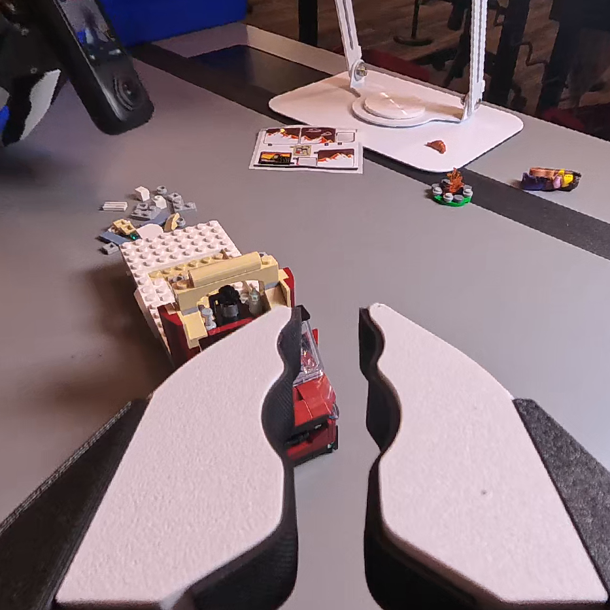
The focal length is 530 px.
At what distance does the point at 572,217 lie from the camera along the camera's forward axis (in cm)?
40.5

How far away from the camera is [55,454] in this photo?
24.8 cm

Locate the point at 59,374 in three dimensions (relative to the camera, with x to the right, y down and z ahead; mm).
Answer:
(-130, 39, 288)

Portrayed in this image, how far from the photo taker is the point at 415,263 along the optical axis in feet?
1.182

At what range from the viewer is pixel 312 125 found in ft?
1.729

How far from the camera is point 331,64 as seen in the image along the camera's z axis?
676 mm

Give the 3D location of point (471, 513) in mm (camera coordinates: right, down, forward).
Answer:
(24, 30, 71)

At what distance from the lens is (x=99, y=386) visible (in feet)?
0.918

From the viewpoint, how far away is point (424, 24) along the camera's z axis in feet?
11.671

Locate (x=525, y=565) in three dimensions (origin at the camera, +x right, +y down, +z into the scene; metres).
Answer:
(0.028, 0.034, 0.063)

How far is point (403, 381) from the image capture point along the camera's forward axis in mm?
98

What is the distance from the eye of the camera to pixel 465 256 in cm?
36.6
